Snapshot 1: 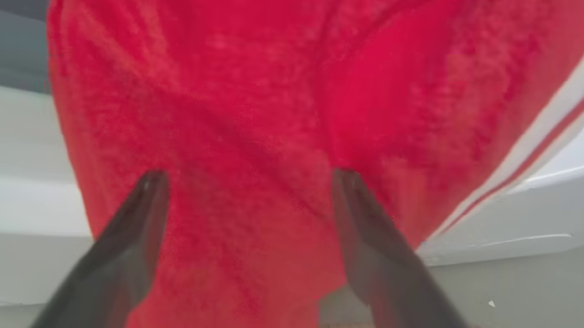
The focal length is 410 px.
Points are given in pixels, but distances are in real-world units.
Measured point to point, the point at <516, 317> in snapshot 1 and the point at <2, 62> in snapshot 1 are 478 mm apart.
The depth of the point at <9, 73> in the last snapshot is 122 mm.
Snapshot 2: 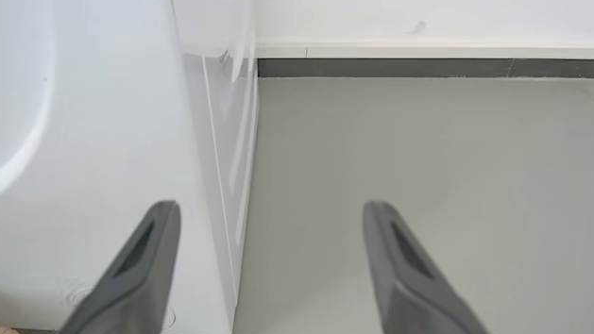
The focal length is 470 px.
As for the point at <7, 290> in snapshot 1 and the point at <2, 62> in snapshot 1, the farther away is the point at <7, 290> in snapshot 1.
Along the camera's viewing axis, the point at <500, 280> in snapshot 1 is 444 mm out.
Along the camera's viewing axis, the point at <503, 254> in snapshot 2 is 646 mm out.
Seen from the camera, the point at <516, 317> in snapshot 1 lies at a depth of 429 mm.
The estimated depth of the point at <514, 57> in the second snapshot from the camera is 896 mm.
